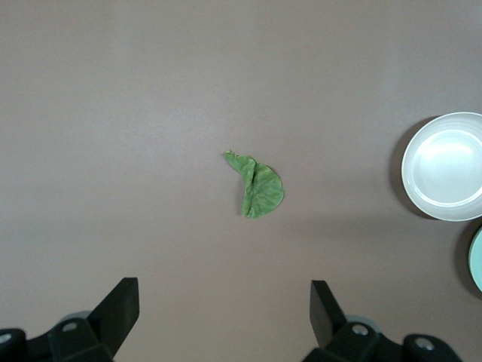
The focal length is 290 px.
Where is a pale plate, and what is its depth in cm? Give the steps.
Position in the image: (442, 157)
Endpoints: (441, 116), (441, 219)
Apparent size = 219 − 116 = 103 px
Physical size ≈ 18.7 cm
Depth = focal length × physical size ÷ apparent size = 290 × 18.7 ÷ 103 = 52.7 cm
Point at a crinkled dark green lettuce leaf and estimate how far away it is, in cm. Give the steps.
Position in the image: (263, 188)
Endpoints: (248, 156), (266, 212)
Apparent size = √((266 − 248)² + (212 − 156)²) = 59 px
Physical size ≈ 11.7 cm
Depth = focal length × physical size ÷ apparent size = 290 × 11.7 ÷ 59 = 57.5 cm
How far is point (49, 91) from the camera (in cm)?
59.4
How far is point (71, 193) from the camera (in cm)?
61.2
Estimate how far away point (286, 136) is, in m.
0.567
